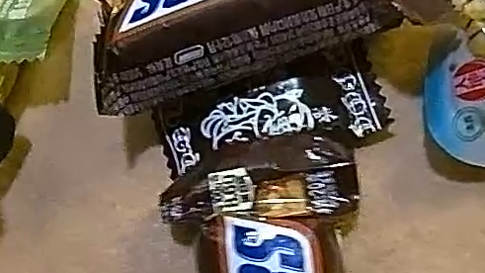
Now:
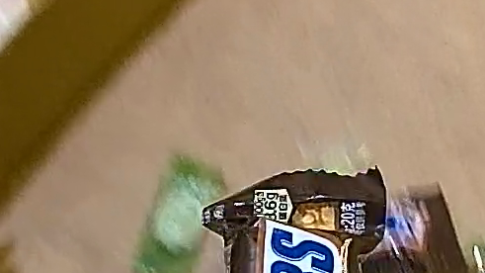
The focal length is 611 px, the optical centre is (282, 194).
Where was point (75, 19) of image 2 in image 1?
out of view
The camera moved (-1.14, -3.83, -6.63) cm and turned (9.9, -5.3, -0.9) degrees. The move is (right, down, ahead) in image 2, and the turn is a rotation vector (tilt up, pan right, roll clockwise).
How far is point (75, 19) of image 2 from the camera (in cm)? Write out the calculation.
Match in image 1: out of view, so can't triangulate
Depth by eye ≈ 21.5 cm
